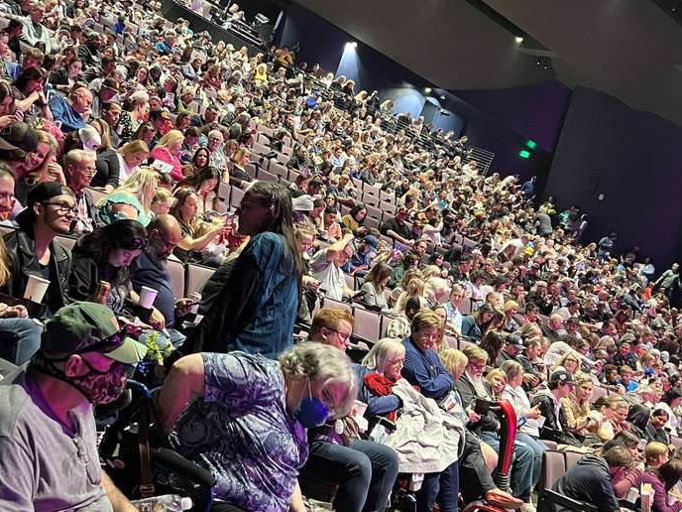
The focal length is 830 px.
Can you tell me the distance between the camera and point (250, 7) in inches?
992

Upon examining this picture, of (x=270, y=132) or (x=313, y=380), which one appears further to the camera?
(x=270, y=132)

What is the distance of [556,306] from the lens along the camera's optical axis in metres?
16.1

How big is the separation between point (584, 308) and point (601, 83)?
11372 millimetres

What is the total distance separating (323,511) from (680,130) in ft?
78.5

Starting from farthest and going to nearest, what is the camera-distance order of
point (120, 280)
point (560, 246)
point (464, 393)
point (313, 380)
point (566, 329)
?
point (560, 246) > point (566, 329) > point (464, 393) > point (120, 280) > point (313, 380)

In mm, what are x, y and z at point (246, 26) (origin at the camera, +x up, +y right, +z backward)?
(6823, -2813, -24178)

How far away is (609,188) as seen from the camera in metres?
27.1

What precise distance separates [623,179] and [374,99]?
811cm

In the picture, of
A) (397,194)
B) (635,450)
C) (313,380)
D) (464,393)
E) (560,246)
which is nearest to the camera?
(313,380)

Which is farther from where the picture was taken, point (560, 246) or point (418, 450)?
point (560, 246)

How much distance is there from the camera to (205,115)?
11028 millimetres

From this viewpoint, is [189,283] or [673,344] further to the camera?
[673,344]

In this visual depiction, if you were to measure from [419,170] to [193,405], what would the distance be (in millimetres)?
18515

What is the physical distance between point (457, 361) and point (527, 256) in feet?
42.0

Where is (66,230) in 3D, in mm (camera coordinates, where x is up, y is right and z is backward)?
(111, -1216, -3562)

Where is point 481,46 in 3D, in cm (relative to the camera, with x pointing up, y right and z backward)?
(684, 452, -2735)

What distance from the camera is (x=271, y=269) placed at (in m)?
3.17

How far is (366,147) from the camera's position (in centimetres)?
1969

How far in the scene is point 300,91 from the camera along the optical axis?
21.0 metres

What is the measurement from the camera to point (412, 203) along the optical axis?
15413 millimetres

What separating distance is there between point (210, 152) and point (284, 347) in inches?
231

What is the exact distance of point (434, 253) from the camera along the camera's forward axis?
14.2 m
